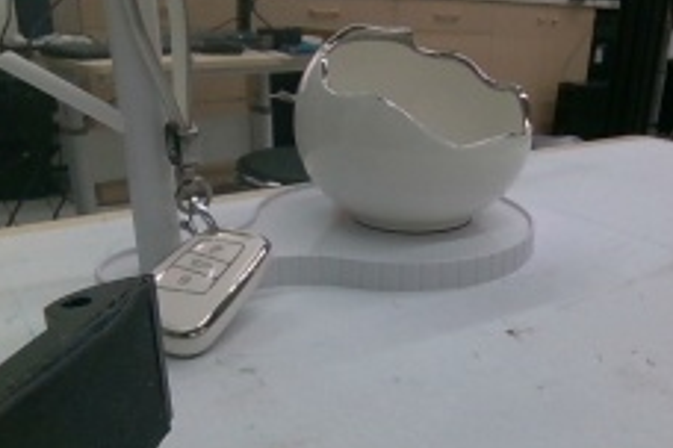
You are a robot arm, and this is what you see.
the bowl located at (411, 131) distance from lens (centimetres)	31
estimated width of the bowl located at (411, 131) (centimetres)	13
